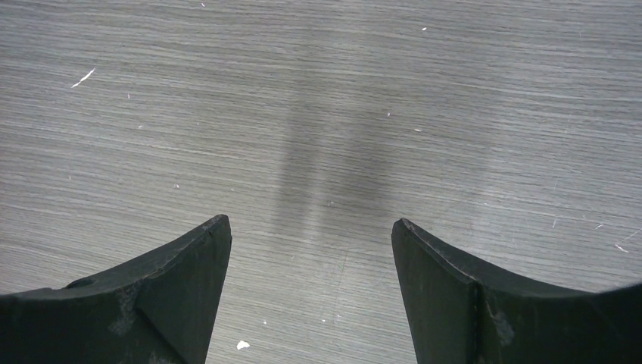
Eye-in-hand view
Need depth of the surface at [396, 202] from the camera. Measure in m. Reply in plain English.
Depth: 0.221 meters.
Measure how far the surface at [97, 280] and the surface at [554, 228] are from each other. Measure in m. Reply in plain English.
Somewhere around 0.240 meters.
Measured from the camera, is the surface at [450, 74] farther than the surface at [35, 125]? (Y/N)
N
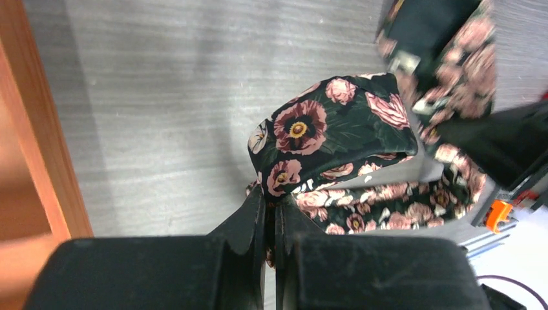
Need depth of the surface at [315, 214] from the camera. Measure in m. Reply in plain English.
Depth: 0.289 meters.
Measure how far the surface at [315, 214] and the surface at [320, 22] are from each other. Measure in m. Reply in plain English.
Somewhere around 0.180 meters.
Measured from the camera, is the surface at [120, 217] farther than the surface at [226, 17]? (Y/N)
Y
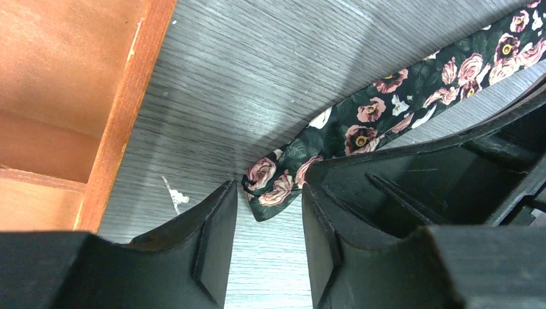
Need depth of the surface at [190, 133] from the camera. Measure in m. Reply in plain English.
Depth: 0.134 meters.
Measure how far the surface at [362, 158] and the surface at [190, 133] are from each other. Measure in m. Reply in plain English.
Somewhere around 0.085 meters.
Measured from the camera, is the surface at [219, 285] farther than the surface at [362, 158]? (Y/N)
N
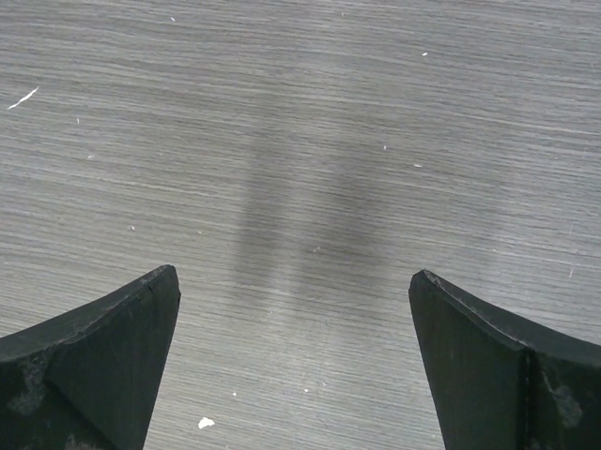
Need depth of the surface at [525, 20] from the camera. Measure in m. Reply in plain English.
Depth: 0.227 meters.
Measure how far the surface at [24, 417] and the surface at [201, 247] are from each other. Measure in m. Reply in plain English.
Somewhere around 0.186 meters.
Measured from the camera, is the surface at [386, 218] farther than the surface at [557, 369]? (Y/N)
Y
